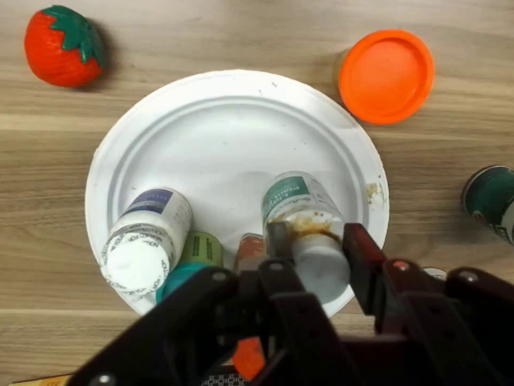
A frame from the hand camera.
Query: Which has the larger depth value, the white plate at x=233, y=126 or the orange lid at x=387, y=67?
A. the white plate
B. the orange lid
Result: A.
